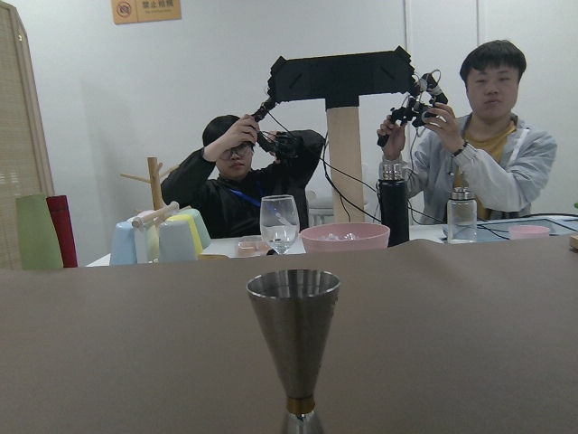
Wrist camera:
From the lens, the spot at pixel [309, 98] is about 50.0 inches away.
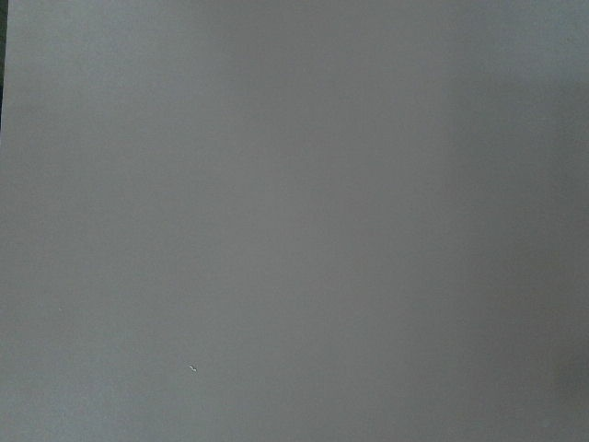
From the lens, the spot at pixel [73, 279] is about 16.3 inches away.
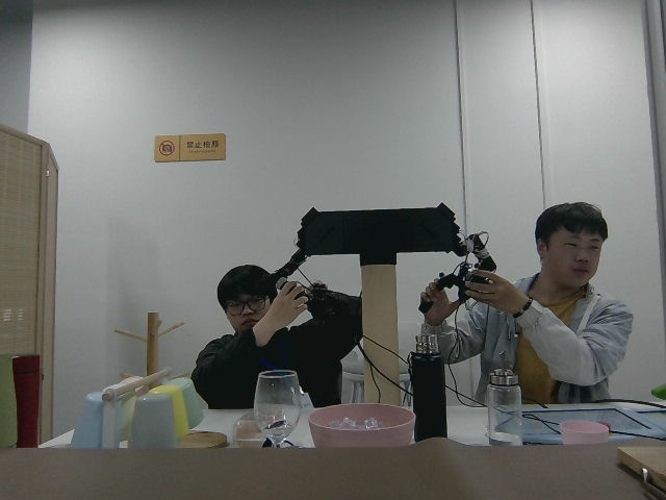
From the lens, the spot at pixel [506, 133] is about 103.3 inches away.
